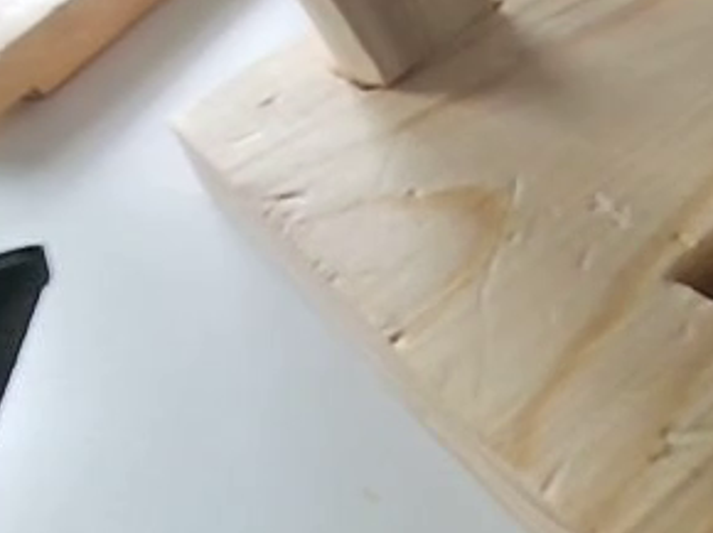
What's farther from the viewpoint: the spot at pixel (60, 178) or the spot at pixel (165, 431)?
The spot at pixel (60, 178).
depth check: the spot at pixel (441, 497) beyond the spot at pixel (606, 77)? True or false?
False.
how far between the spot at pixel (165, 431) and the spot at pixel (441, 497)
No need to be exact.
Around 5 cm.
